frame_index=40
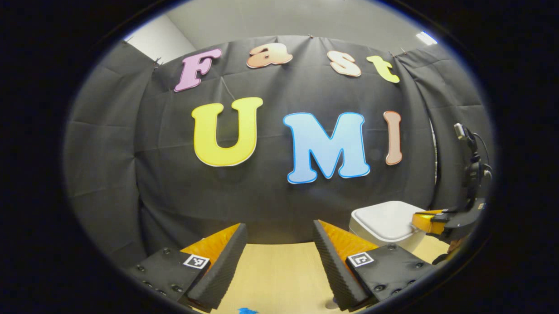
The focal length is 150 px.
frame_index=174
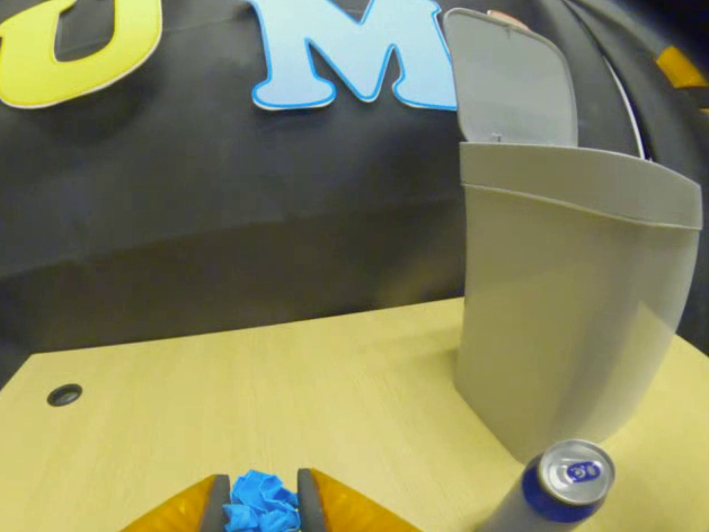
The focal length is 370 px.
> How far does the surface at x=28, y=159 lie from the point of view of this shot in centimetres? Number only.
36
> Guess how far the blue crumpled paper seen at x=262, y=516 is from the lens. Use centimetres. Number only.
10
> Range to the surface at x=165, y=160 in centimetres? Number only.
45
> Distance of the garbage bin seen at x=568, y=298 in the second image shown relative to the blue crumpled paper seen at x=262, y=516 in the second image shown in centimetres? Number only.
25
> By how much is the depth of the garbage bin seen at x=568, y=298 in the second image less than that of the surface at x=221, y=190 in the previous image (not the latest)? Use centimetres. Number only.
35
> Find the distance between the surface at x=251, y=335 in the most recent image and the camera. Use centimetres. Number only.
53
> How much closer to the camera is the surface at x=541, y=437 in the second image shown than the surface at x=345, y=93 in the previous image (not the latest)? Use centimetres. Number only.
33
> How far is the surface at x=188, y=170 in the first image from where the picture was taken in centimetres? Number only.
58
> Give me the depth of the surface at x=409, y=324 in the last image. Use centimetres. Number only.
56
